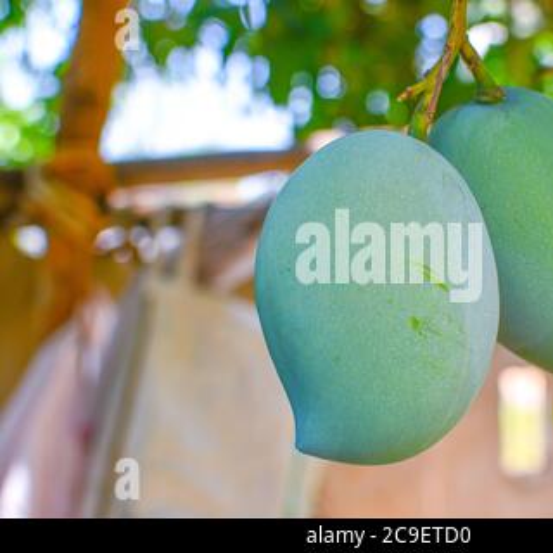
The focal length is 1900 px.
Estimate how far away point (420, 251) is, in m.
0.632
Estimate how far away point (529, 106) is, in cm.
72.9
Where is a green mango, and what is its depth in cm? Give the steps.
Location: (379, 308)
Edge pixels: (368, 132), (379, 460)
Size in the image = √((379 - 368)² + (460 - 132)²) = 328 px
Physical size ≈ 11.0 cm
Distance = focal length · physical size / size in the image = 1900 · 11.0 / 328 = 63.7 cm
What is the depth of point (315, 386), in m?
0.638
